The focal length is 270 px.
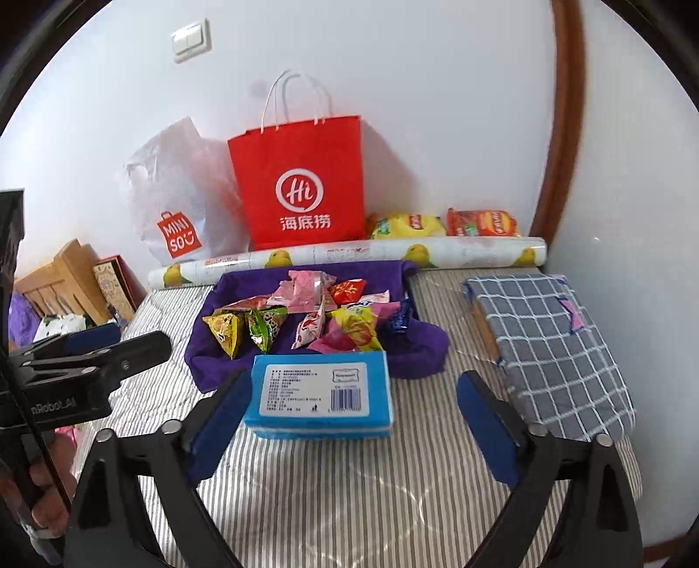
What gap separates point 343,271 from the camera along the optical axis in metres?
0.47

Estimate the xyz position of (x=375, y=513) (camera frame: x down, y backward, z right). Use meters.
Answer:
(0.224, -0.212, 0.021)

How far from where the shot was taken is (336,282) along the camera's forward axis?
1.550 feet

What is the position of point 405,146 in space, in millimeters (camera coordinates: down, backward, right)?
(-312, -486, 104)

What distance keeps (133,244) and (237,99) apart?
1.770 ft

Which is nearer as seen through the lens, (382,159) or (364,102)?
(364,102)

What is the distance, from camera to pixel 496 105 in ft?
1.32

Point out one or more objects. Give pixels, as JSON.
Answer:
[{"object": "light switch", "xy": [191, 40]}]

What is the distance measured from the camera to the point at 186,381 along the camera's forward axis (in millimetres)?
338

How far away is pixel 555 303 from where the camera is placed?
0.38m

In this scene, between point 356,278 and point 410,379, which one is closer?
point 410,379

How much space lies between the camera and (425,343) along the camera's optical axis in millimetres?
329

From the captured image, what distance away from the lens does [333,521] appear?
0.674 ft

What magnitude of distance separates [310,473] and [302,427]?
6.3 centimetres

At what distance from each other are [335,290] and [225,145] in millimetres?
397

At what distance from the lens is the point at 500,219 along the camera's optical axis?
0.53m

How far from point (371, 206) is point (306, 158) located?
220 mm
